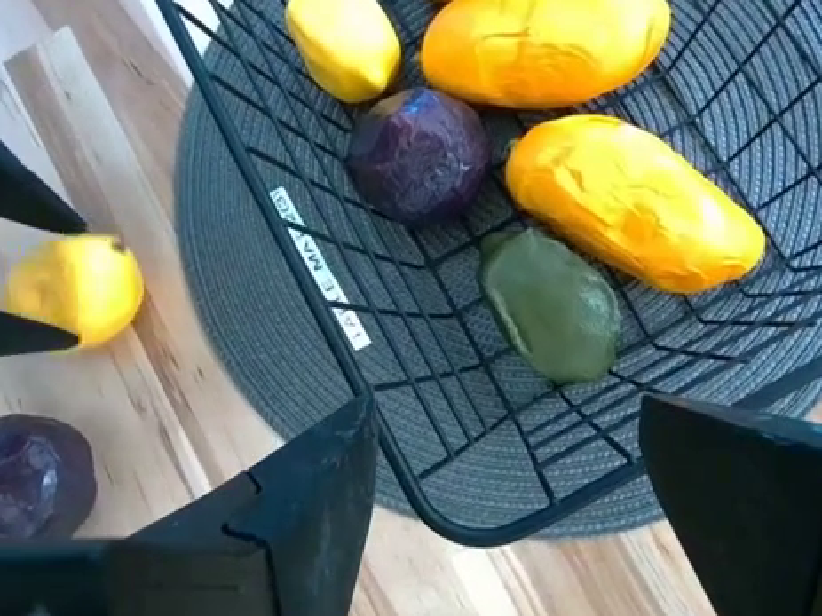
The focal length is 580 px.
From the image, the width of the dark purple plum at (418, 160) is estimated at 0.06 m.
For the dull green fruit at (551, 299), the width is 0.05 m.
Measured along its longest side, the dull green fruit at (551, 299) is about 0.08 m.
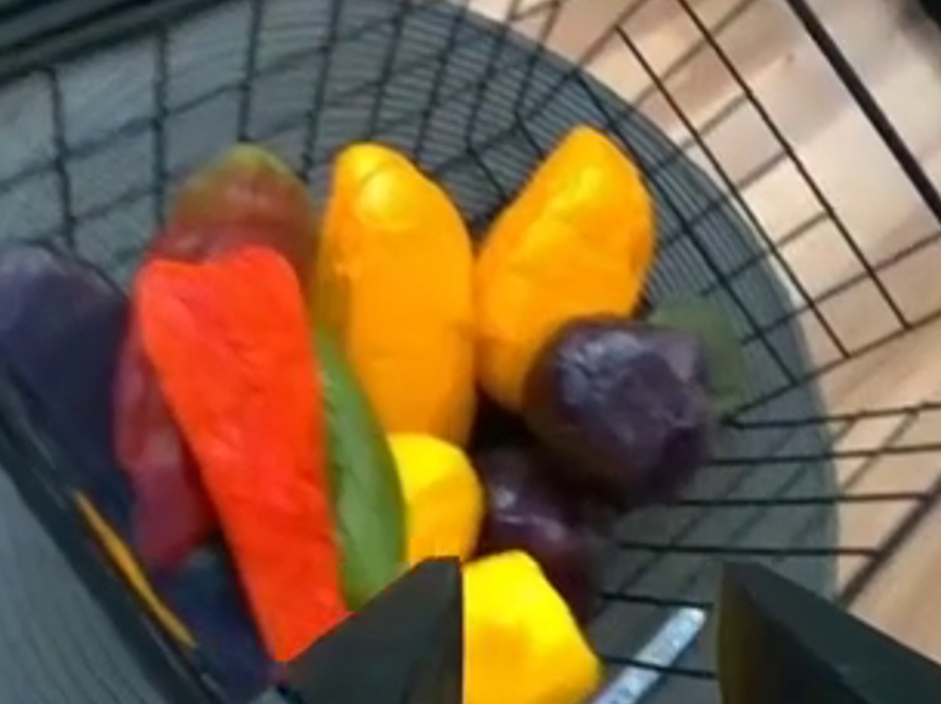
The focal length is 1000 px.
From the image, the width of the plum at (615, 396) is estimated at 0.06 m.
